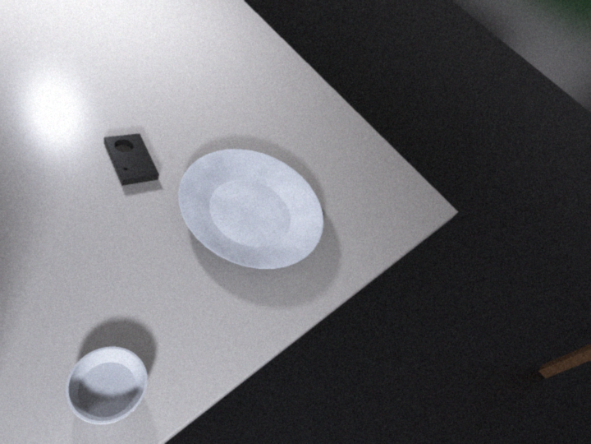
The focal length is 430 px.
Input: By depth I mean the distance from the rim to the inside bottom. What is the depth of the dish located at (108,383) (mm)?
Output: around 20 mm
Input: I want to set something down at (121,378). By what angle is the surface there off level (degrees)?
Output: around 0 deg
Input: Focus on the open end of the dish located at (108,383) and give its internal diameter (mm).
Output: around 74 mm
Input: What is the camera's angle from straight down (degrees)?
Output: around 42 deg
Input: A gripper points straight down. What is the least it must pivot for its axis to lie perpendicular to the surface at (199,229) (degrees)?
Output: around 27 deg
